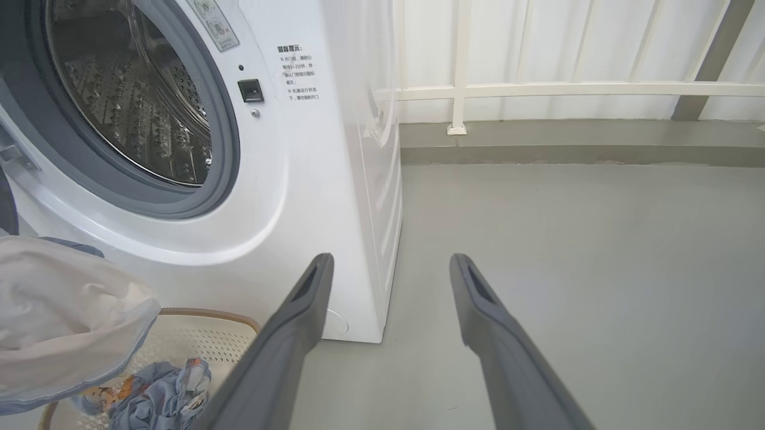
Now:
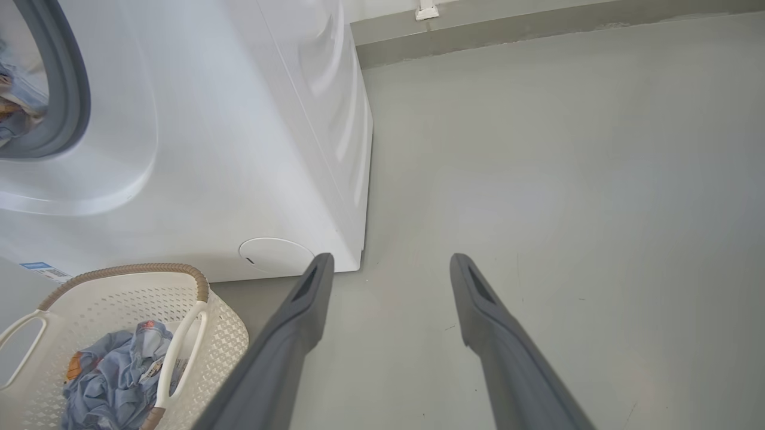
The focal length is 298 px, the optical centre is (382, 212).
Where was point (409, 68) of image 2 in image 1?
[437, 171]
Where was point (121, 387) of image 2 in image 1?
[164, 414]
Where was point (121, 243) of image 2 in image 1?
[195, 288]
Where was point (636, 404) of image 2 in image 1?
out of view
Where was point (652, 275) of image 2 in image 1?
[626, 389]
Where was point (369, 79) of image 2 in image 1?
[405, 174]
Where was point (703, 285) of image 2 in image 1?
[668, 404]
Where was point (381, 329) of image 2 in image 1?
[393, 401]
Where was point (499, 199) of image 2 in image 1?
[504, 301]
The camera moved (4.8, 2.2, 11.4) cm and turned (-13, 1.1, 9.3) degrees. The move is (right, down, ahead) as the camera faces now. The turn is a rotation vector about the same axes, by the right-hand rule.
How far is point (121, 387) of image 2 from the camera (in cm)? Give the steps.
Match in image 1: (164, 414)
Lens distortion: too large to triangulate
Depth by eye ≈ 35.3 cm
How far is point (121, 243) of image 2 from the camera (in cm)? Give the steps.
Match in image 1: (195, 288)
Lens distortion: too large to triangulate
Depth by eye ≈ 38.6 cm
